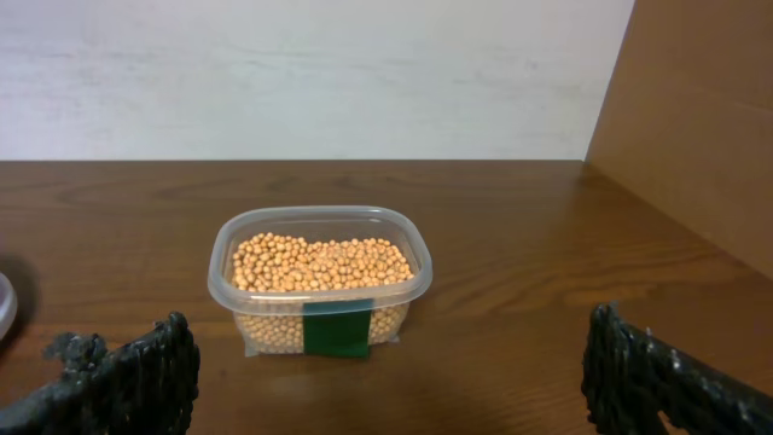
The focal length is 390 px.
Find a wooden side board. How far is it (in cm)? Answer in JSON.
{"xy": [683, 138], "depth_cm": 54.5}
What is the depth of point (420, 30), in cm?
56.2
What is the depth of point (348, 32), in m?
0.541
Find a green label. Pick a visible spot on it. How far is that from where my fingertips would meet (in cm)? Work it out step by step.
Where the fingertips would meet: at (382, 359), depth ≈ 9.5 cm
Green label: at (333, 331), depth ≈ 27.3 cm
Forward = object depth - fingertip depth = 27.3 - 9.5 = 17.8 cm
Right of the fingertips ≈ -3.4 cm
Down from the fingertips ≈ 4.6 cm
Distance = sqrt(forward^2 + right^2 + down^2) = sqrt(17.8^2 + (-3.4)^2 + 4.6^2) = 18.7 cm
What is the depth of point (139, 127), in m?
0.534
